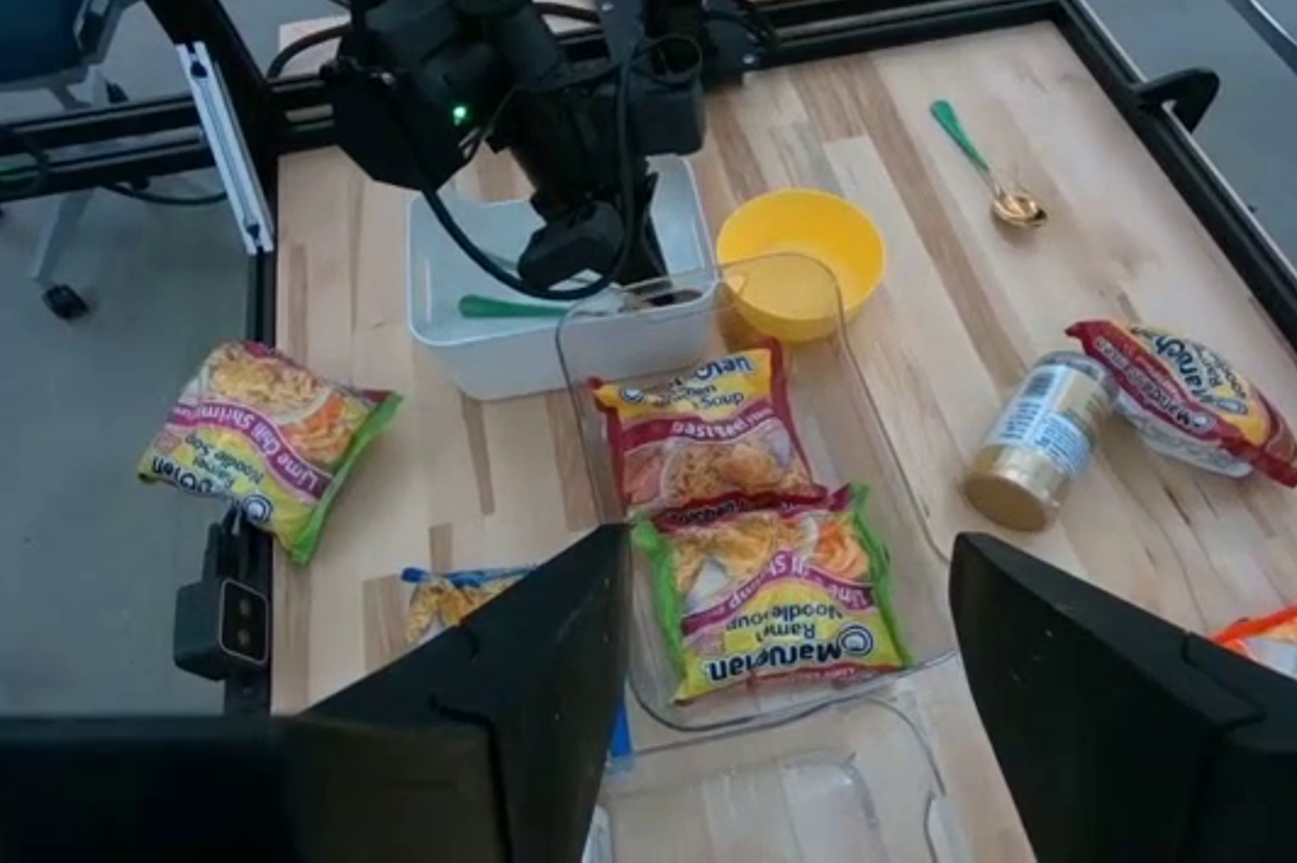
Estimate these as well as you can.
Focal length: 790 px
Prompt: How wide does the hand have to open to take the packet near column 1205, row 420? Use cm. Leave out the unit.
Response: 6.8

Prompt: The packet near column 1205, row 420 — real length? Use cm. Leave out the unit.
Response: 15.1

Prompt: Given the packet near column 1205, row 420 and the green handle near column 942, row 108, return the one closer to the camera.
Response: packet

